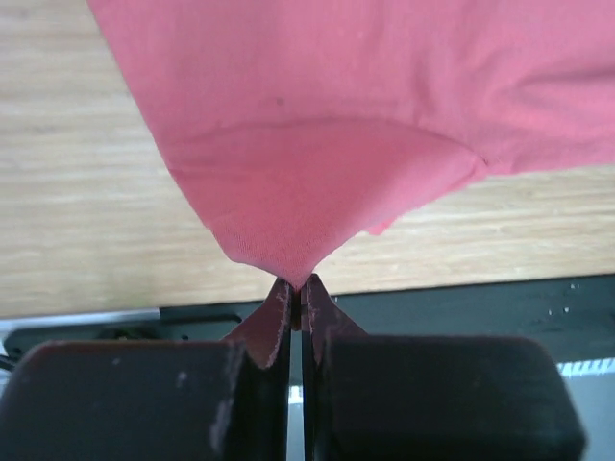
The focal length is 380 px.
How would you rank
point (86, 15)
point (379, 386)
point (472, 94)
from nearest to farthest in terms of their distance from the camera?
point (379, 386), point (86, 15), point (472, 94)

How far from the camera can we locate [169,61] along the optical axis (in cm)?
24.0

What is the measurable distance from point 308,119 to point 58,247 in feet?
0.713

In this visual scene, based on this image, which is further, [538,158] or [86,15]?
[538,158]

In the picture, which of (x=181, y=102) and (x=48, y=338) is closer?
(x=181, y=102)

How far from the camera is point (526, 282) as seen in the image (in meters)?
0.354

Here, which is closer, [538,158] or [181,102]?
[181,102]

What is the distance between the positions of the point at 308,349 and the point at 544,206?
1.054ft

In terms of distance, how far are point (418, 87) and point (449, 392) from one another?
261 millimetres

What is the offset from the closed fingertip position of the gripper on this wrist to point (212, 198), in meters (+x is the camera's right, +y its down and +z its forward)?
(-0.067, -0.043, 0.127)

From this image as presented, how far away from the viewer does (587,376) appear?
416mm

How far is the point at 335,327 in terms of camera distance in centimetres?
9.0

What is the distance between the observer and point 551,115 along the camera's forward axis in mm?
275

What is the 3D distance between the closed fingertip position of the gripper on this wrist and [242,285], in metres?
0.184

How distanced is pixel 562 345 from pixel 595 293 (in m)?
0.065

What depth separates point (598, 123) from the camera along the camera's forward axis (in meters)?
0.280

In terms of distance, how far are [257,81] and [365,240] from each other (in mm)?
151

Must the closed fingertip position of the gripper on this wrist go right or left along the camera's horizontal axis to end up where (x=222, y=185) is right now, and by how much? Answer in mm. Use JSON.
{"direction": "left", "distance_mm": 59}

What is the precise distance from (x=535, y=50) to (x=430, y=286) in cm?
20.1

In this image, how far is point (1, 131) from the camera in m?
0.252

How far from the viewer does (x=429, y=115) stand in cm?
26.6

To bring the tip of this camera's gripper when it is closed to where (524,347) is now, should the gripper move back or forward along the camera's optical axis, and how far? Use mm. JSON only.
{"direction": "back", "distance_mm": 115}

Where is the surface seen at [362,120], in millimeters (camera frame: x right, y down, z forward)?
(38, -79, 265)

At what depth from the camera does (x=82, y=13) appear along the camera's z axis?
9.02 inches

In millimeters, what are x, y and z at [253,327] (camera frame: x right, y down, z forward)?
(-13, 22, 89)

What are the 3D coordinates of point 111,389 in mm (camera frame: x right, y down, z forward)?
(-16, 13, 31)

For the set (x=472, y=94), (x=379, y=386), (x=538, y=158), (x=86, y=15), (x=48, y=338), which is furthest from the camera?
(x=48, y=338)
